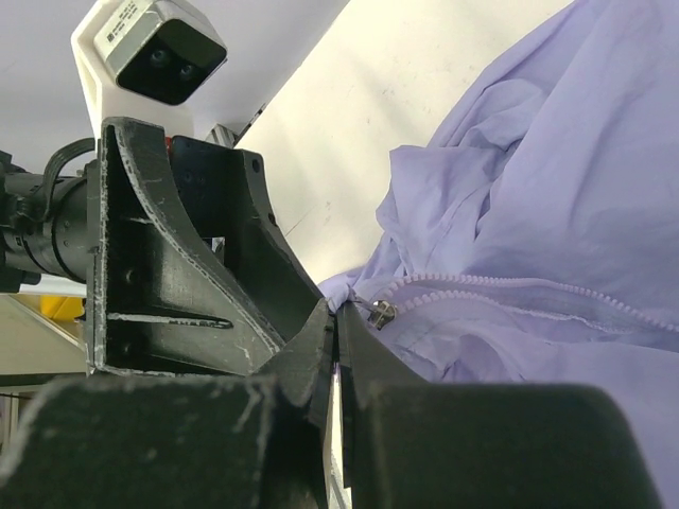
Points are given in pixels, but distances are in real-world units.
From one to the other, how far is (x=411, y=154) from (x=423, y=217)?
0.05 metres

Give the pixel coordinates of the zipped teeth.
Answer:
(479, 281)

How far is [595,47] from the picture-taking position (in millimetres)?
260

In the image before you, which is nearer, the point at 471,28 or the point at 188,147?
the point at 188,147

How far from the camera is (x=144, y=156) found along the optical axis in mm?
158

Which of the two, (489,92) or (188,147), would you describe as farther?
(489,92)

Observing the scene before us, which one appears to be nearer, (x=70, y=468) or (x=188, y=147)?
(x=70, y=468)

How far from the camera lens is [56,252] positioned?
20.1 centimetres

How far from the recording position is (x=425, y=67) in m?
0.43

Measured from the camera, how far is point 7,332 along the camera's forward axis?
7.738 feet

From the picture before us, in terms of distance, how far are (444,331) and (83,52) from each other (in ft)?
0.66

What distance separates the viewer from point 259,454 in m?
0.03

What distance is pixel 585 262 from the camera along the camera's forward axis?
0.813 feet

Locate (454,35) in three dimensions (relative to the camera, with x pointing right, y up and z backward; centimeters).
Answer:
(11.5, 22.6, -41.7)

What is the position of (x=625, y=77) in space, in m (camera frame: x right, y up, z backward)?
(0.176, 0.111, -0.253)

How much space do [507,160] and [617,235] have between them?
105 mm

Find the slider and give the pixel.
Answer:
[382,313]

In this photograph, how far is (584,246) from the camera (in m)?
0.25
